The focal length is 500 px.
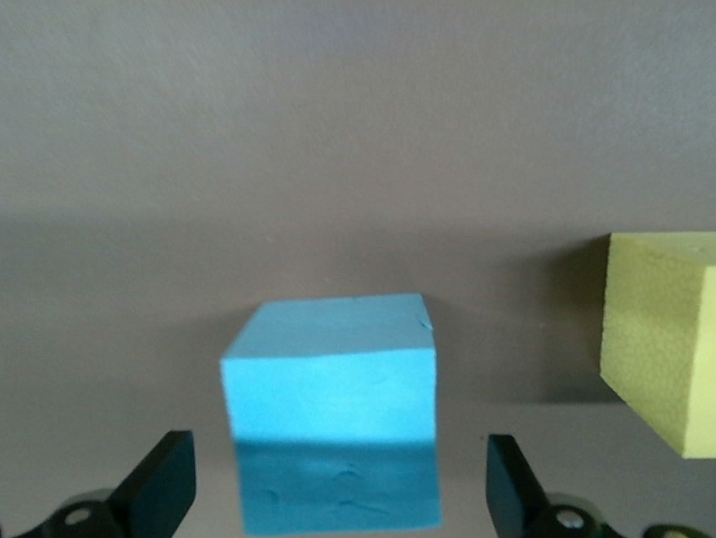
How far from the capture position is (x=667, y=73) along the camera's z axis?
0.174m

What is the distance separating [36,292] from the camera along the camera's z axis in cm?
20.3

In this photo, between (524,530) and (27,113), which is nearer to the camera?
(524,530)

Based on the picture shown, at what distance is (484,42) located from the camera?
17.4cm

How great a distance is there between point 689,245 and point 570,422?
88mm

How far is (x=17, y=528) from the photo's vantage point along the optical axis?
22.8cm

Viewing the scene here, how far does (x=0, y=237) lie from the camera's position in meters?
0.198

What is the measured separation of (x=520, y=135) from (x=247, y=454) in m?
0.142

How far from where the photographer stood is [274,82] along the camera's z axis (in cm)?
18.1

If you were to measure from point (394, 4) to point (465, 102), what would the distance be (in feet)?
0.138

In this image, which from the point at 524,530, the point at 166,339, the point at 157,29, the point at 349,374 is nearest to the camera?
the point at 524,530

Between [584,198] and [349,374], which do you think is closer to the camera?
[349,374]

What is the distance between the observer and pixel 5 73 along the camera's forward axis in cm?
18.4

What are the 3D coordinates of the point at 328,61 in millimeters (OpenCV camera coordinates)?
(-10, -74, 178)

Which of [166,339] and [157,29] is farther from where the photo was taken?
[166,339]

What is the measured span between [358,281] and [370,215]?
0.026m

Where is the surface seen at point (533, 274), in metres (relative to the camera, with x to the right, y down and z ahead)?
(0.068, 0.002, 0.193)

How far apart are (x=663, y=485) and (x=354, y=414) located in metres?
0.160

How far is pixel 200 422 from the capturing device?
0.213 metres

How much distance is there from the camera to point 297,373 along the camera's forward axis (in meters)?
0.140

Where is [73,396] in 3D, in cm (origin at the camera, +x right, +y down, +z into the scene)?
(-11.9, 5.3, 21.2)

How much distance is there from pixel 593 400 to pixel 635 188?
88mm

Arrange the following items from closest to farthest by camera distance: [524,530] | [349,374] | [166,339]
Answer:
[524,530] < [349,374] < [166,339]
